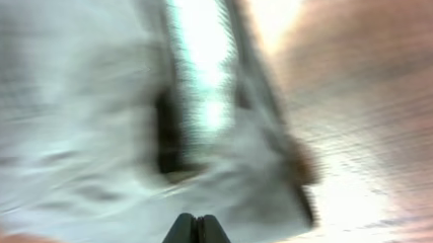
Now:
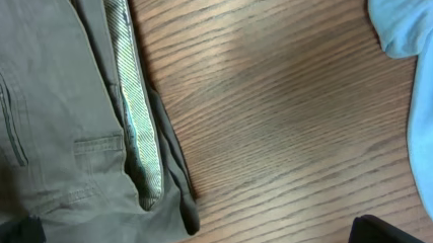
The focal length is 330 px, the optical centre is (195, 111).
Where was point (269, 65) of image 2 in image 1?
out of view
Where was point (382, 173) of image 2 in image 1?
out of view
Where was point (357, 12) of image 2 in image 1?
out of view
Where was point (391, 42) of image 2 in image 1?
out of view
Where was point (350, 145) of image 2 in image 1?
out of view
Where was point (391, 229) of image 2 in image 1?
on the gripper
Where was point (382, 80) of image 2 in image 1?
out of view
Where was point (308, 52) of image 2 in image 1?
out of view
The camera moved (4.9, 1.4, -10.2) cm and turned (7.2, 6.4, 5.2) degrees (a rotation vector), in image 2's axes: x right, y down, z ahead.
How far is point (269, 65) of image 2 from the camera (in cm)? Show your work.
Match in image 1: out of view, so can't triangulate
Depth ≈ 24.9 cm
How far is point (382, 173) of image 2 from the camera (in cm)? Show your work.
Match in image 1: out of view, so can't triangulate
Depth ≈ 25.6 cm
